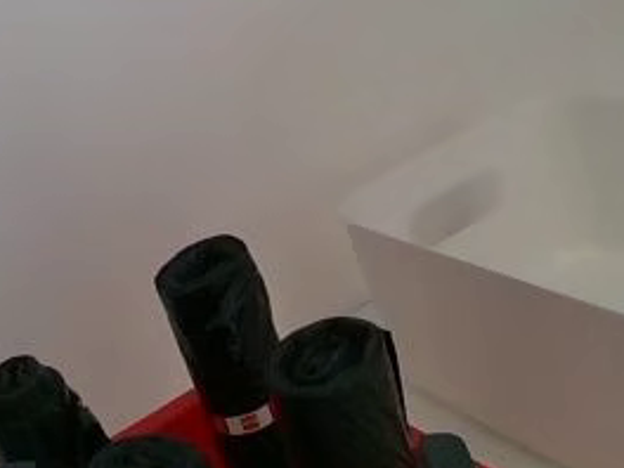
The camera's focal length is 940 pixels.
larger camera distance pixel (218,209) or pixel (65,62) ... pixel (218,209)
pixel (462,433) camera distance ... 20.3 inches
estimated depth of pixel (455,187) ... 23.7 inches
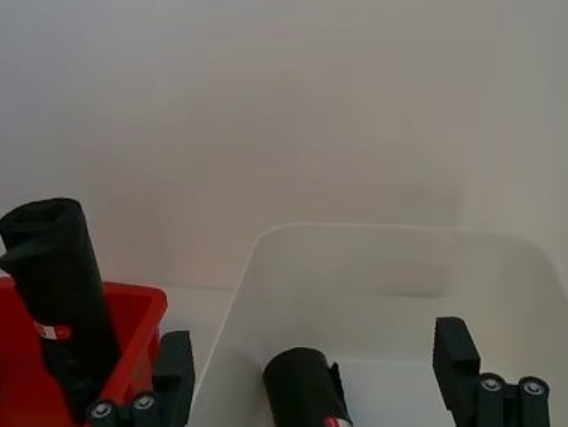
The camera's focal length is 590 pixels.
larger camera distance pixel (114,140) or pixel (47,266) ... pixel (114,140)
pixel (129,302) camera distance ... 17.2 inches
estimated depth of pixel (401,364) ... 17.6 inches
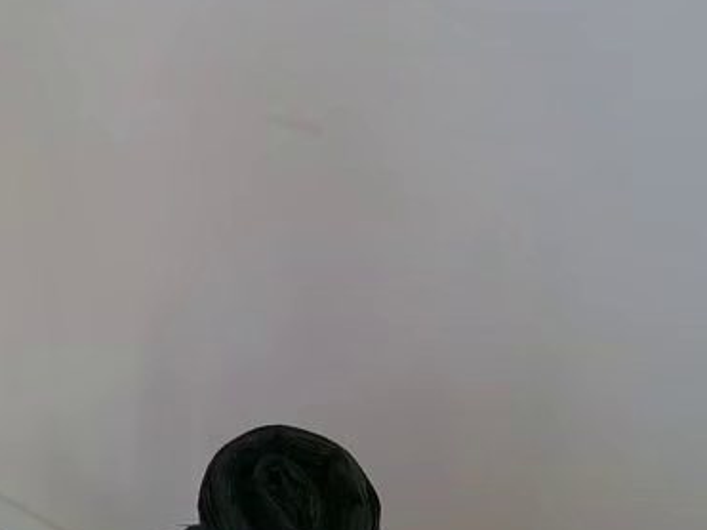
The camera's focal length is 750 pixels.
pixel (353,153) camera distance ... 17.1 inches
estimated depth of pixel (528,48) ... 15.0 inches
